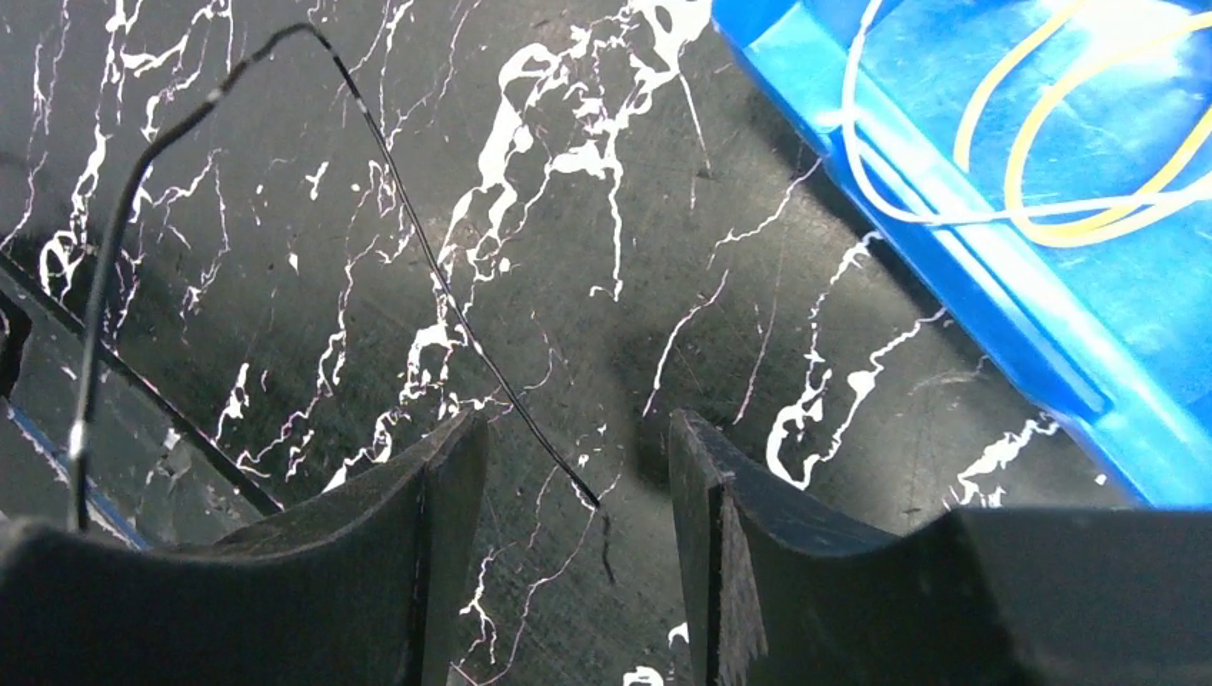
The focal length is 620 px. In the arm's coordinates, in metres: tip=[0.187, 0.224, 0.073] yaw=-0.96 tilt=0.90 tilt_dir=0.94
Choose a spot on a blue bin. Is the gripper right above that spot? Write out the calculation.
Blue bin: pixel (1088, 317)
Going straight down, the gripper lands at: (648, 396)
Error right in the image ~ 0.103 m
Error up in the image ~ 0.025 m
Image right, in the arm's axes = (cos(yaw), sin(yaw)) = (cos(-0.96), sin(-0.96)) = (0.574, -0.819)
Image up, in the arm's axes = (-sin(yaw), cos(yaw)) = (0.819, 0.574)
Move = error right * image right + error up * image up = 0.103 * (0.574, -0.819) + 0.025 * (0.819, 0.574) = (0.080, -0.070) m
Target = tip + move = (0.187, 0.224) + (0.080, -0.070) = (0.267, 0.154) m
Length of the move = sqrt(0.080**2 + (-0.070)**2) = 0.106 m
Lined up (within 0.02 m)? 0.106 >= 0.02, so no
